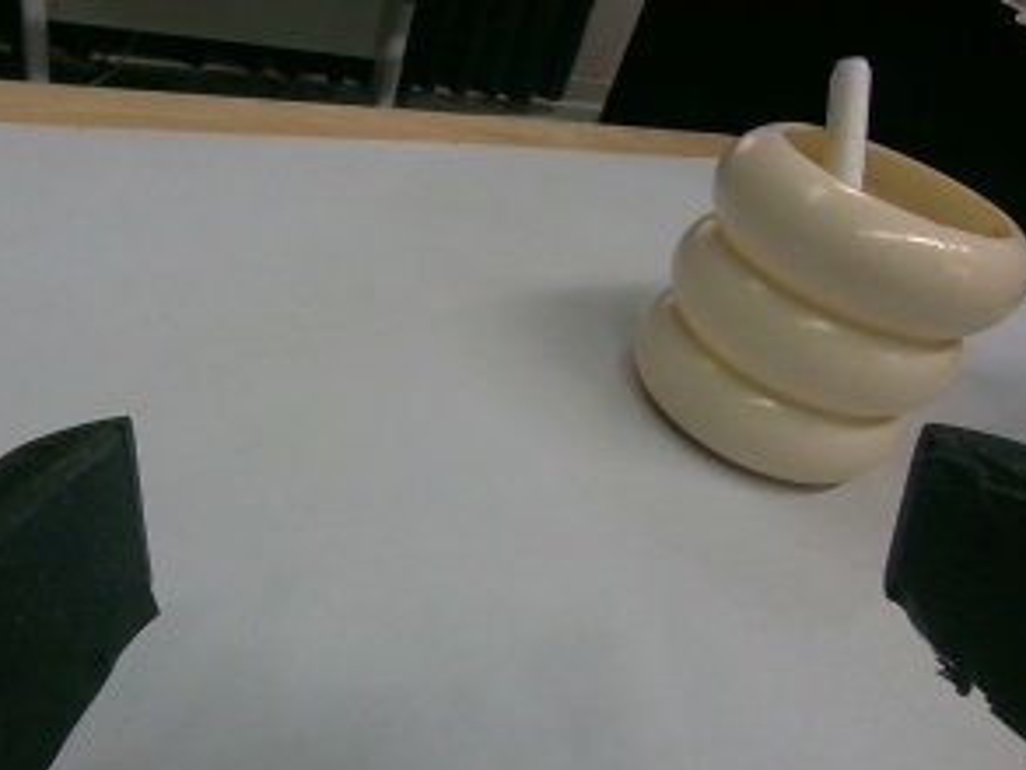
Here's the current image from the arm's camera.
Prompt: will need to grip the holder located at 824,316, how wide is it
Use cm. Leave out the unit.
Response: 13.2

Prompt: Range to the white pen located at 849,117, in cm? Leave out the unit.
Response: 26.1

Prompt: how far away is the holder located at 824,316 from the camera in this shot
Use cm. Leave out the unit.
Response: 23.4

